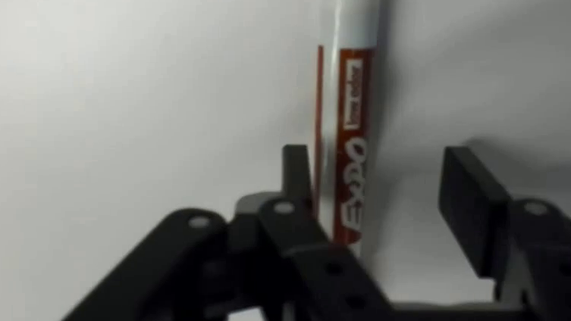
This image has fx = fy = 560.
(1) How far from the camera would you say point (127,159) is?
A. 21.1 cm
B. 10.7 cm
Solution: A
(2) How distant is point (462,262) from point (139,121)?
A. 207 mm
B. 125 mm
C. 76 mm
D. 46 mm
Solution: B
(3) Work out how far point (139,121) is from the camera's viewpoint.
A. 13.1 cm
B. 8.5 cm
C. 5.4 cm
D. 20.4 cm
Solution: D
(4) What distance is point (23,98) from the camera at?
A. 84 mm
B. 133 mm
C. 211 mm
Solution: C
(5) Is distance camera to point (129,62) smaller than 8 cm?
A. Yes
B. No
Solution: B
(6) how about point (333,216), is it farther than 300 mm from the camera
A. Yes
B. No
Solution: B
